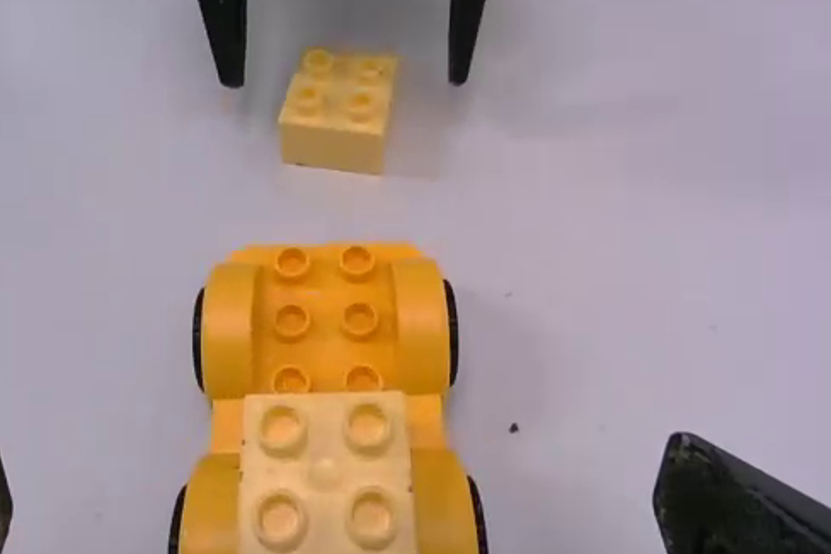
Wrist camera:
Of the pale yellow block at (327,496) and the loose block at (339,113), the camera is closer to the pale yellow block.
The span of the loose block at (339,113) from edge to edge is 32mm.
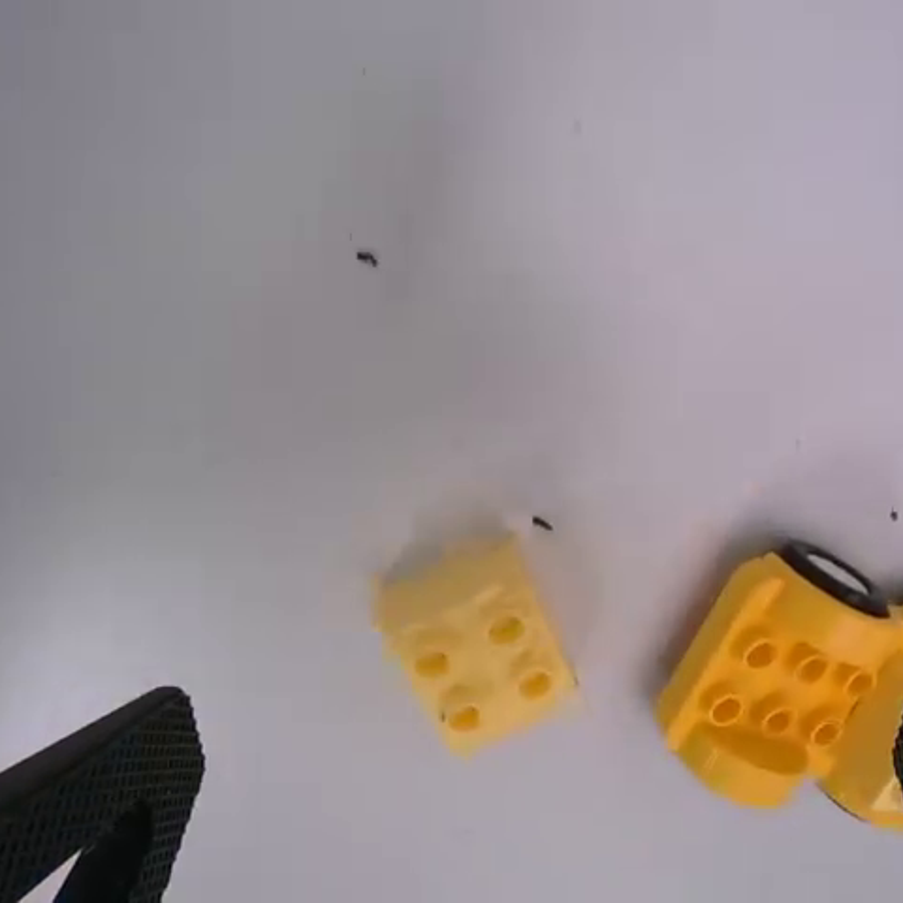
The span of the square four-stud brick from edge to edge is 30mm.
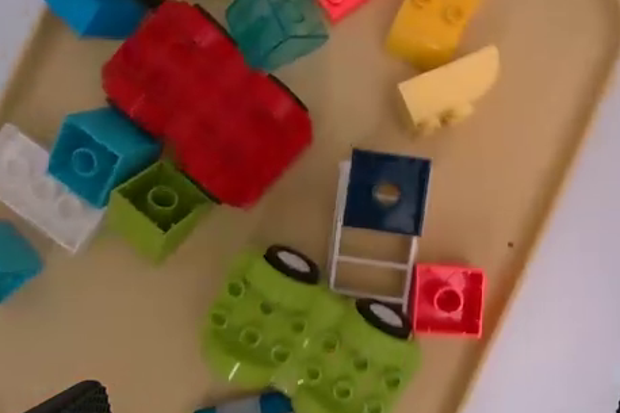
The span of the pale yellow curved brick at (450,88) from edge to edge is 25mm.
